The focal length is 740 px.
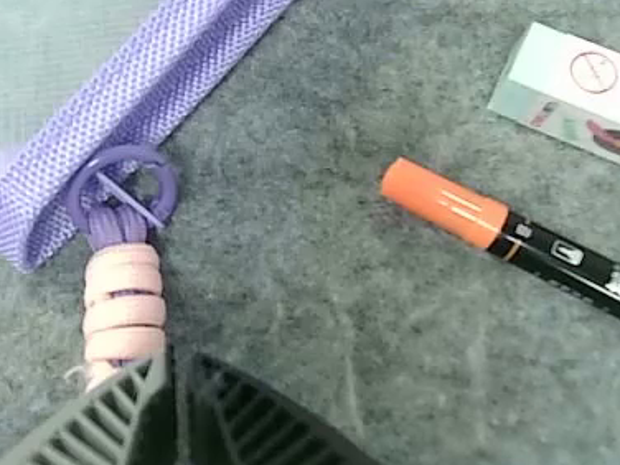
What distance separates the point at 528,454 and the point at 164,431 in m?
0.079

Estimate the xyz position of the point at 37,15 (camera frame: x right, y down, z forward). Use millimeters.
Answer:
(-65, -52, 174)

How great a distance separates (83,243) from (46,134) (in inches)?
1.12

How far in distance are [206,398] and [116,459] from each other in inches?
0.80

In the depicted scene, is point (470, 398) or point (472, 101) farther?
point (472, 101)

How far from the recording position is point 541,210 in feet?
0.566

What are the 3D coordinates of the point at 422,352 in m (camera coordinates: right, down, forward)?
(0.024, 0.025, 0.160)

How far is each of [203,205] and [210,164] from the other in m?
0.010

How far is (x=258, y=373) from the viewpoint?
0.155 meters

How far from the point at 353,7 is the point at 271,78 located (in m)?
0.028

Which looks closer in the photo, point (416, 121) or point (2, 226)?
point (2, 226)

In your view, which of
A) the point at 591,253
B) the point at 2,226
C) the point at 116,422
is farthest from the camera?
the point at 591,253

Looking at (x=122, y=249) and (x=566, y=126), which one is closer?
(x=122, y=249)

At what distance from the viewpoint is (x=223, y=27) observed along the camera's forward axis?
0.551 ft

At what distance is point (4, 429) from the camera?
14.6cm

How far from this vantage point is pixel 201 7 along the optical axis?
15.2 centimetres

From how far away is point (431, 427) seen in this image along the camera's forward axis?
0.156 m

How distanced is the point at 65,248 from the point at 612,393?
120mm

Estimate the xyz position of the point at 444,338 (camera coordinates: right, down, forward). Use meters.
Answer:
(0.028, 0.023, 0.162)

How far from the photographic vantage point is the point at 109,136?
0.145 m

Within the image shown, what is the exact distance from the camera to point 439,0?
18.6cm

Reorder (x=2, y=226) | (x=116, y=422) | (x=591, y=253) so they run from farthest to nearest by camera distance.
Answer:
(x=591, y=253) → (x=2, y=226) → (x=116, y=422)

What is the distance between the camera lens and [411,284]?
165 mm
